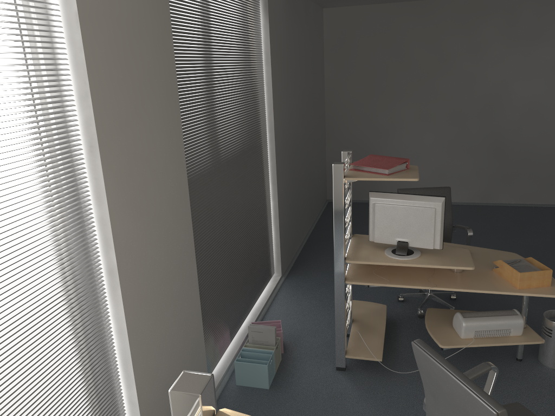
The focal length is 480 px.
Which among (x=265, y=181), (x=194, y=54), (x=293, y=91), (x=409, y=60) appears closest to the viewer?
(x=194, y=54)

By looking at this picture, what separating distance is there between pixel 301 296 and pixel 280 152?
1475 mm

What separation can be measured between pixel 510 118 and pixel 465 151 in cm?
76

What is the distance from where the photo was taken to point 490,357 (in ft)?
12.0

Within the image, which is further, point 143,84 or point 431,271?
point 431,271

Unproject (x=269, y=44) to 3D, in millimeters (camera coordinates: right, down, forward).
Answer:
(-78, -1520, 4471)

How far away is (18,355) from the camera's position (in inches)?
67.7

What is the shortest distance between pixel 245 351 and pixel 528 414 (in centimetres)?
193

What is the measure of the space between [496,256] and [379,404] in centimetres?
143

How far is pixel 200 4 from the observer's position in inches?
123

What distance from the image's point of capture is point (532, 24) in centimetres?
655

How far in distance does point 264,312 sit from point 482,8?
5238mm

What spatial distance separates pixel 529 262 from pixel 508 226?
336 centimetres

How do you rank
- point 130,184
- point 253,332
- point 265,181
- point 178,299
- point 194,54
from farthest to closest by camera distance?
point 265,181 → point 253,332 → point 194,54 → point 178,299 → point 130,184

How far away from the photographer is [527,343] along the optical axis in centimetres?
333

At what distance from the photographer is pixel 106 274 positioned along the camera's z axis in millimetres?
2199

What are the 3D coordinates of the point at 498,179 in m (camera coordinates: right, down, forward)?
(3.32, -0.43, 7.23)

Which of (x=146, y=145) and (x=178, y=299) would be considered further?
(x=178, y=299)

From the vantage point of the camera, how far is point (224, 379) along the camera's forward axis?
350 cm

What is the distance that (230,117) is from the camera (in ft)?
12.1

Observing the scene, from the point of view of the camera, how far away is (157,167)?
251 cm

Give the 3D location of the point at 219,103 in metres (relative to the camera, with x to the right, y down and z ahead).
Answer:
(-0.42, -0.76, 3.48)

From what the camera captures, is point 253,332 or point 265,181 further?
point 265,181
